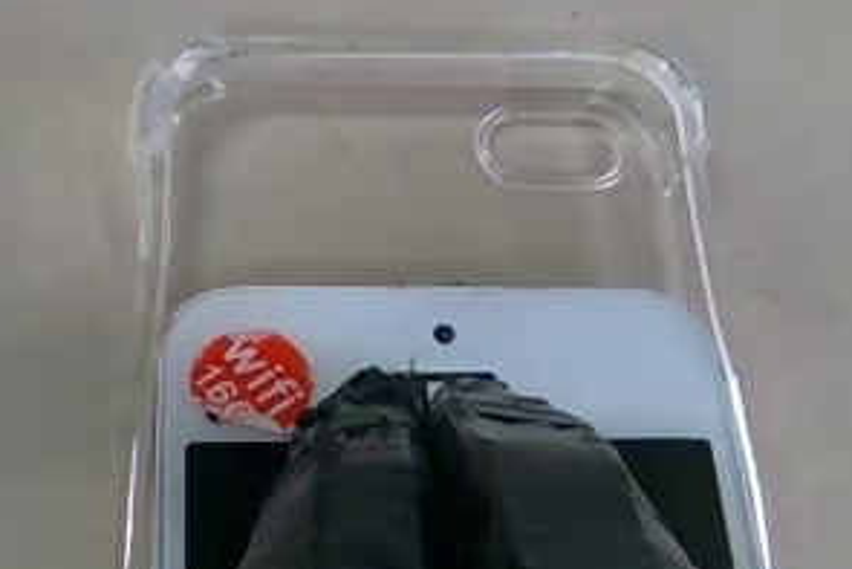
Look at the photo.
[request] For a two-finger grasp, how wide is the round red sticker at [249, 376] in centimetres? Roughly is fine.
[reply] 1 cm
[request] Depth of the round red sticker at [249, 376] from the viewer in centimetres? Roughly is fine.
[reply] 10 cm
